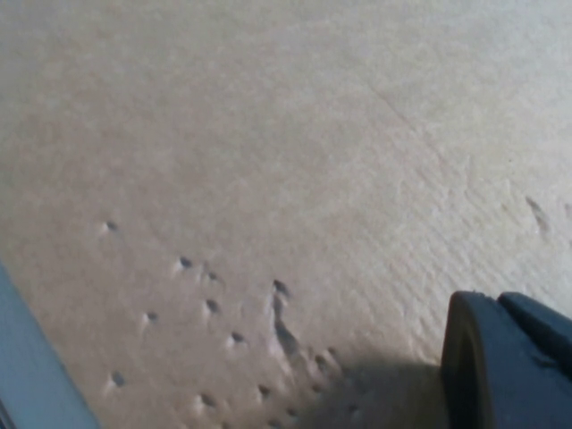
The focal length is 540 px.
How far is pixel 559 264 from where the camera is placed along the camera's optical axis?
0.476 feet

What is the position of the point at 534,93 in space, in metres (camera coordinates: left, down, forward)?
(-0.088, -0.044, 0.188)

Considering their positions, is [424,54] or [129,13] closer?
[129,13]

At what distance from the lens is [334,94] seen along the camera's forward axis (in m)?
0.150

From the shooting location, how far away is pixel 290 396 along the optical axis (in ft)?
0.324

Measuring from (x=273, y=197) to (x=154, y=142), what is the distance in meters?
0.029

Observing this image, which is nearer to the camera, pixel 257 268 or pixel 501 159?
pixel 257 268

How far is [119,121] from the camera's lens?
119 mm

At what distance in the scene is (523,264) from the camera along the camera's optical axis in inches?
5.52

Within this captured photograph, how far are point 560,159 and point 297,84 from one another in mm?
89

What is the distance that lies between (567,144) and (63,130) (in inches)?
6.01

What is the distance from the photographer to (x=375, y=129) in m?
0.149

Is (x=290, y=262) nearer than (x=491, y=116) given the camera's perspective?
Yes

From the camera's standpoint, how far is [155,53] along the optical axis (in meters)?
0.135

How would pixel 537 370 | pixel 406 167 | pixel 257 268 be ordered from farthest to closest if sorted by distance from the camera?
pixel 406 167 > pixel 257 268 > pixel 537 370

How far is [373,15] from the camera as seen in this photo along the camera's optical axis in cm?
17.9

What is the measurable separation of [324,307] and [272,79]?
66 millimetres

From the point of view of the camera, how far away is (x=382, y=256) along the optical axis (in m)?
0.125

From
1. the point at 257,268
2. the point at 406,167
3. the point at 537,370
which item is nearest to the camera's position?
the point at 537,370

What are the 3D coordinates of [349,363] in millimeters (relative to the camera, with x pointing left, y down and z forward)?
(-13, 28, 107)

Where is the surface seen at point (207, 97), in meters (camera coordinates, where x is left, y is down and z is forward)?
(0.018, -0.030, 0.133)

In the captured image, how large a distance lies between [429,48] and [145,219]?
119 mm
